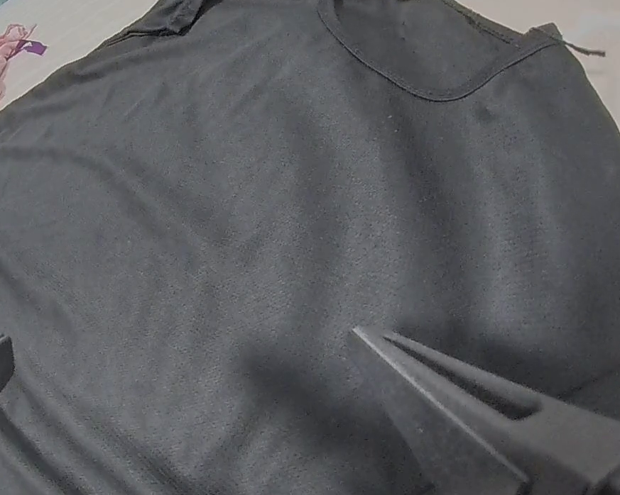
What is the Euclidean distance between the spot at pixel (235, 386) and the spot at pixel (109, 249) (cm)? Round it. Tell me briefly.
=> Around 11 cm.
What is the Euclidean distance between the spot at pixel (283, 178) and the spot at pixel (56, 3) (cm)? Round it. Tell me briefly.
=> Around 71 cm.
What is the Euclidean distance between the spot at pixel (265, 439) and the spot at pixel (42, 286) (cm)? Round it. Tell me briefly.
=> Around 16 cm.
